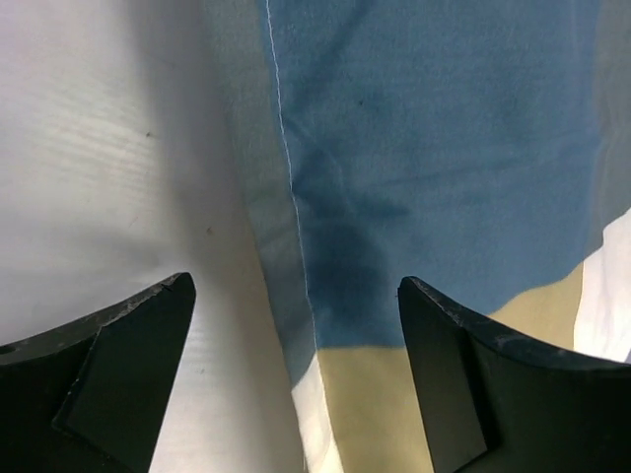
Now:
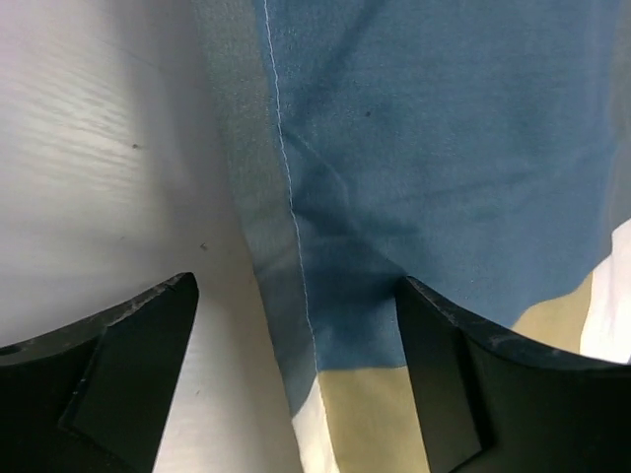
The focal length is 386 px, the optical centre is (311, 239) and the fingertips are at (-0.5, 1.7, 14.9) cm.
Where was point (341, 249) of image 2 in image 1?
[338, 230]
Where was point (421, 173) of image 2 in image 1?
[411, 158]
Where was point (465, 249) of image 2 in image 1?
[454, 231]
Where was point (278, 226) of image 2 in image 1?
[279, 206]
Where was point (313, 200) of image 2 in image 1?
[311, 183]
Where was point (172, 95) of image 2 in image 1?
[182, 89]
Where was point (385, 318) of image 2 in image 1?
[382, 302]
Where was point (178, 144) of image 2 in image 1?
[188, 134]
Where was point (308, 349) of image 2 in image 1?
[307, 325]
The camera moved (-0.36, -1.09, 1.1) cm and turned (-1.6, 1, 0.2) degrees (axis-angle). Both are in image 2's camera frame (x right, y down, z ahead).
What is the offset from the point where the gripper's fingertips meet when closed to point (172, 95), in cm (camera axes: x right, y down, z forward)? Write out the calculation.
Match in image 1: (182, 89)
Lens distortion: small
Without the rotation = (182, 89) rotated by (1.6, -1, -0.2) degrees = (172, 76)
Disparity in y = 76 − 95 = -19 px
Pixels from centre = 76 − 239 = -163 px
Depth = (focal length × move down − pixels from centre × move ahead) ÷ disparity = (386 × (-1.09) − (-163) × 1.1) ÷ (-19) = (-420.74 − (-179.3)) ÷ (-19) = -241.44 ÷ (-19) = 12.7 cm
Right of the camera = (x − centre x) × depth ÷ focal length = (172 − 311) × 12.7 ÷ 386 = -4.6 cm
Down from the camera = (y − centre y) × depth ÷ focal length = (95 − 239) × 12.7 ÷ 386 = -4.7 cm
From the fingertips = (right, down, depth) − fingertips = (-4.6, -4.7, 12.7) − (-0.5, 1.7, 14.9) = (-4.1, -6.4, -2.2) cm
Between the fingers? no
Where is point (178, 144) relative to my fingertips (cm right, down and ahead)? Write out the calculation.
Match in image 1: (188, 134)
Lens distortion: small
Without the rotation = (188, 134) rotated by (1.6, -1, -0.2) degrees = (179, 122)
Disparity in y = 122 − 144 = -22 px
Pixels from centre = 122 − 239 = -117 px
Depth = (focal length × move down − pixels from centre × move ahead) ÷ disparity = (386 × (-1.09) − (-117) × 1.1) ÷ (-22) = (-420.74 − (-128.7)) ÷ (-22) = -292.04 ÷ (-22) = 13.3 cm
Right of the camera = (x − centre x) × depth ÷ focal length = (178 − 311) × 13.3 ÷ 386 = -4.6 cm
Down from the camera = (y − centre y) × depth ÷ focal length = (144 − 239) × 13.3 ÷ 386 = -3.3 cm
From the fingertips = (right, down, depth) − fingertips = (-4.6, -3.3, 13.3) − (-0.5, 1.7, 14.9) = (-4.1, -5.0, -1.6) cm
Between the fingers? no
